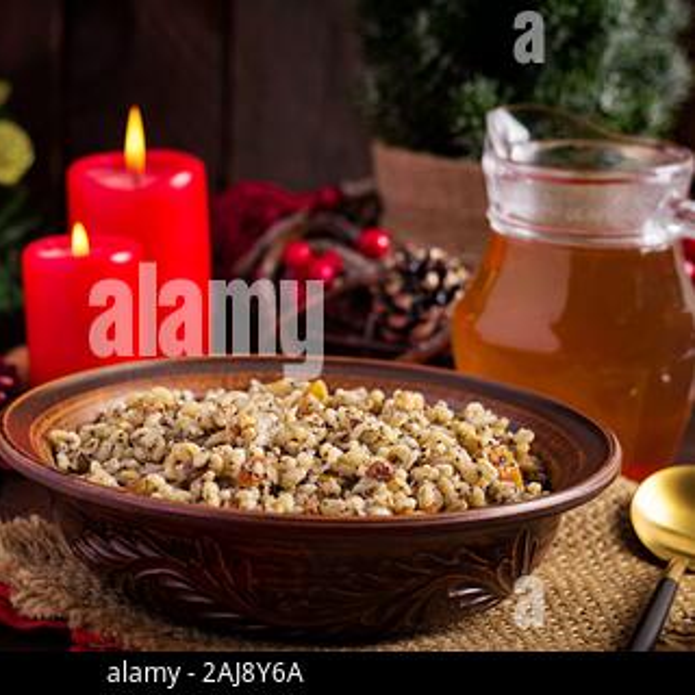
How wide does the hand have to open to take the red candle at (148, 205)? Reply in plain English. Best guess: 0.065 meters.
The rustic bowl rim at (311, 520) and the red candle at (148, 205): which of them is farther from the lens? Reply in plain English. The red candle, by depth.
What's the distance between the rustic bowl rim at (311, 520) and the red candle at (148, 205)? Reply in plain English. About 0.381 meters apart.
